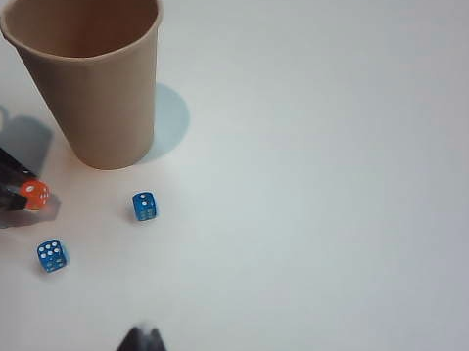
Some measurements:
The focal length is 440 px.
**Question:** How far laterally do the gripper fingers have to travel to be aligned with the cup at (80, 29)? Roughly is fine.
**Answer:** 6 cm left

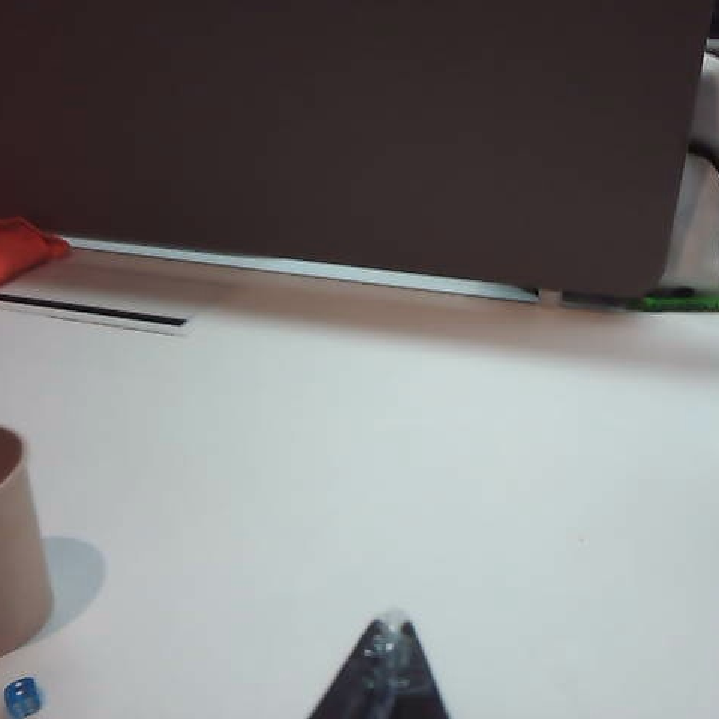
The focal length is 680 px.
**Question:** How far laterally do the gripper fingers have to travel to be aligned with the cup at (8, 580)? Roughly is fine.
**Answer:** 20 cm left

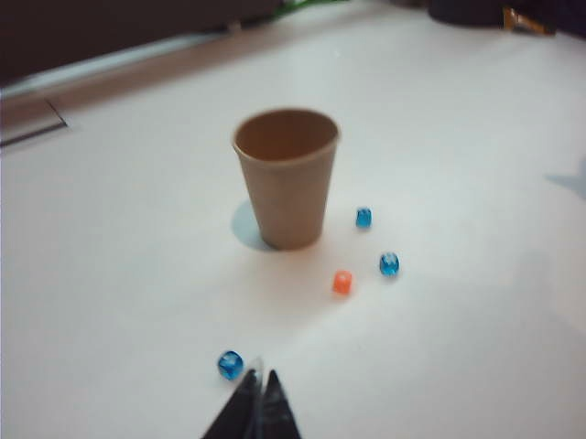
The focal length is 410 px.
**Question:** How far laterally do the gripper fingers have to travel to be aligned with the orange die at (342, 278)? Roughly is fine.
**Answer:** 4 cm right

